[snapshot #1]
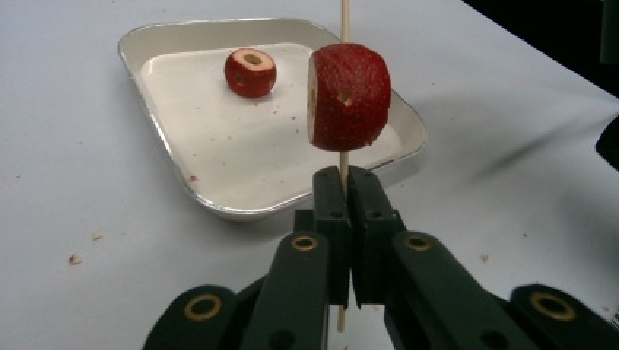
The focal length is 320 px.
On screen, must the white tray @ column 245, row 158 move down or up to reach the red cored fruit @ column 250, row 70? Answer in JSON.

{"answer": "up"}

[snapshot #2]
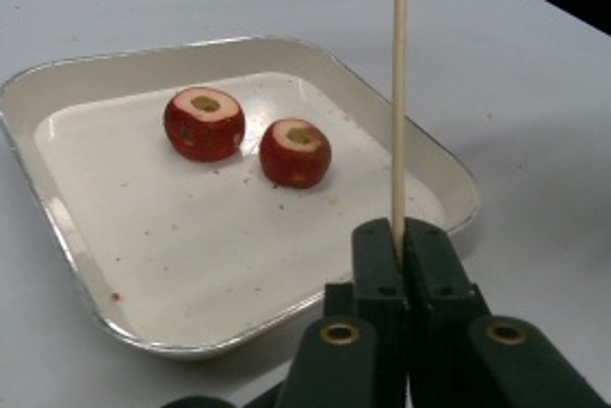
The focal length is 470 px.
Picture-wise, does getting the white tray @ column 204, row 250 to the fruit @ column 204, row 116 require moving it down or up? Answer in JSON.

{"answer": "up"}

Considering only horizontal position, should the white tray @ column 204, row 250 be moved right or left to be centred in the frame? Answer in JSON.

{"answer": "right"}

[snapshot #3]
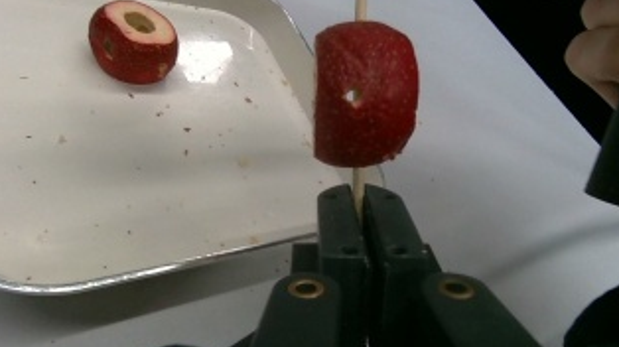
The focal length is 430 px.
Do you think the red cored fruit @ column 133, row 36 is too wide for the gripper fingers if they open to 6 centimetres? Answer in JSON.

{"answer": false}

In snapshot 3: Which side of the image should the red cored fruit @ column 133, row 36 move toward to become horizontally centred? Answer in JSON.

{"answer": "right"}

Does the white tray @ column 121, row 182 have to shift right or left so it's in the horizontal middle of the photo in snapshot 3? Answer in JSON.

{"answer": "right"}

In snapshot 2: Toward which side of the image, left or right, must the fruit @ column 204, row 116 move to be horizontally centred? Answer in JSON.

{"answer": "right"}

